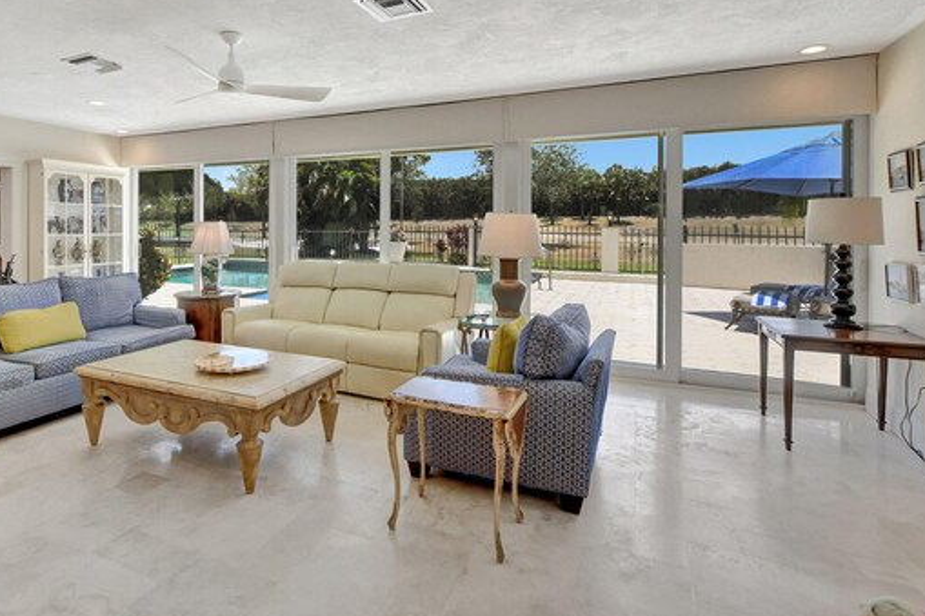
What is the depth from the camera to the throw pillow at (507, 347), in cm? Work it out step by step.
Opposite edges: (519, 316), (503, 373)
Physical size across the line of sight ≈ 30.0 cm
Size in the image = √((519 − 503)² + (373 − 316)²) = 59 px
Focal length ≈ 530 px
Depth = focal length × physical size / size in the image = 530 × 30.0 / 59 = 269.5 cm
